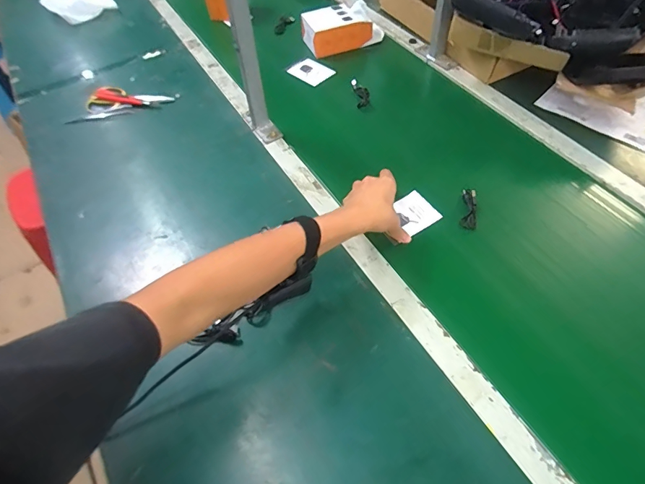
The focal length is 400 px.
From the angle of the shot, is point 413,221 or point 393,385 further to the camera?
point 413,221

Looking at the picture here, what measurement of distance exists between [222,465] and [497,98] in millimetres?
802

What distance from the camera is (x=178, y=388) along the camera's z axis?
491 millimetres

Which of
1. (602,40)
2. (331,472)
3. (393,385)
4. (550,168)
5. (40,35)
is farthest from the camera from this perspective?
(40,35)

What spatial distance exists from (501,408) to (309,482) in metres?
0.235

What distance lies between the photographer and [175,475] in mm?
447

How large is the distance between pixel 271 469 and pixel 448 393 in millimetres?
222

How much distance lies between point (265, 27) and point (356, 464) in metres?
0.961

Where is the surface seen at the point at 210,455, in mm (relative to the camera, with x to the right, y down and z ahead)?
(-127, 242, 458)

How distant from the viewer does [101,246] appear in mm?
626

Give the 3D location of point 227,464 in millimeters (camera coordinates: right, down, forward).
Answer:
(-106, 248, 451)

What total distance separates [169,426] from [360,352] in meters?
0.243

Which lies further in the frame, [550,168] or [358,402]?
[550,168]

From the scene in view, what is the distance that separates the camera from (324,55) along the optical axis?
921 mm

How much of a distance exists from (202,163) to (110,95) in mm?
296

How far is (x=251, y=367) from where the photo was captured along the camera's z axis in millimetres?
511

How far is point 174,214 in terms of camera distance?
0.651 metres

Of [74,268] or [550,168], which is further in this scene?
[550,168]

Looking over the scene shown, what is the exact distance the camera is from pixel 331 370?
50.4 cm

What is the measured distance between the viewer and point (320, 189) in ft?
2.259

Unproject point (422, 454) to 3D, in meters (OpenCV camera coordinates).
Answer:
(0.111, 0.236, 0.450)

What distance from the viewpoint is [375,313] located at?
553 mm

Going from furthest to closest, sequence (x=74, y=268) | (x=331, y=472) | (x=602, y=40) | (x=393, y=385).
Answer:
(x=602, y=40)
(x=74, y=268)
(x=393, y=385)
(x=331, y=472)
